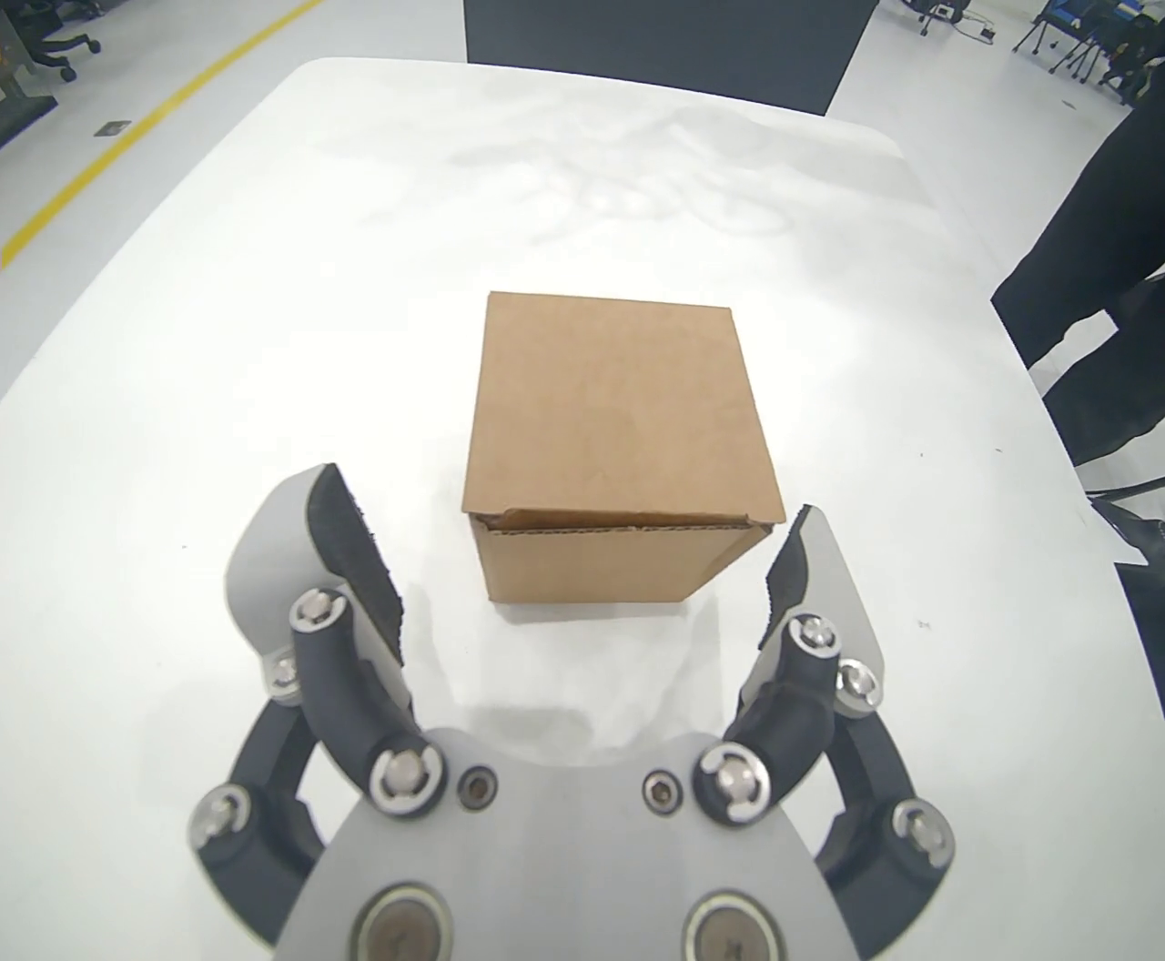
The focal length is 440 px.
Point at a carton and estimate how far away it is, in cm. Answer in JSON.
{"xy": [613, 444], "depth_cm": 11.1}
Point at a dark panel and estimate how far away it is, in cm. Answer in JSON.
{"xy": [656, 40], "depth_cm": 75.4}
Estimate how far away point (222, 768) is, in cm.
14.0
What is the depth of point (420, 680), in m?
0.16
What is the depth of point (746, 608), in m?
0.18
